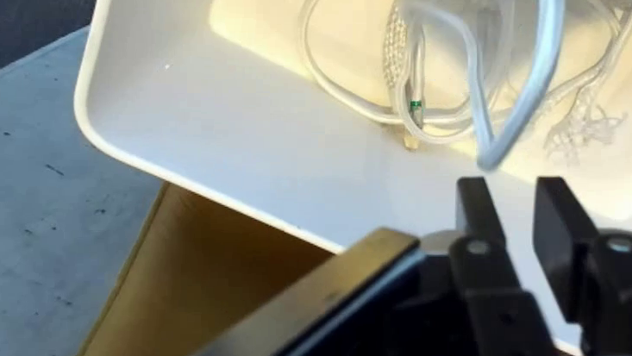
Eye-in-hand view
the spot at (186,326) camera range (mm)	406
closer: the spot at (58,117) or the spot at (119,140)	spot at (119,140)
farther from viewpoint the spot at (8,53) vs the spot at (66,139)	spot at (8,53)
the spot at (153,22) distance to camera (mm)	367
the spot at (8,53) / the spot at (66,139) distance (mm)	730
